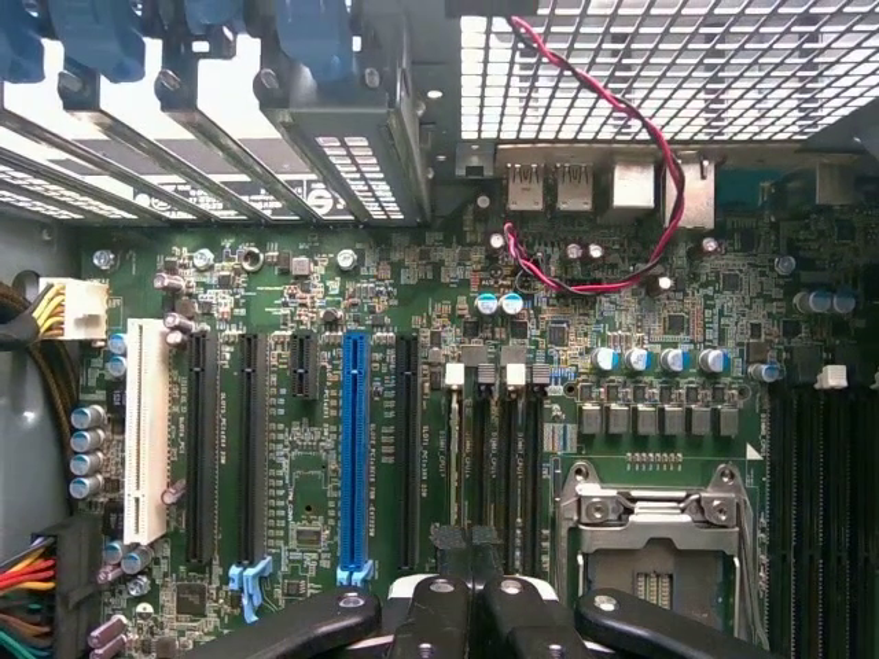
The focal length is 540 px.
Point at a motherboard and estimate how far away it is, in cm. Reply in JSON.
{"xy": [349, 394], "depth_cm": 20.7}
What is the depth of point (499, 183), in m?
0.210
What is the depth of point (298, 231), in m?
0.217
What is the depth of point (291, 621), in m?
0.082
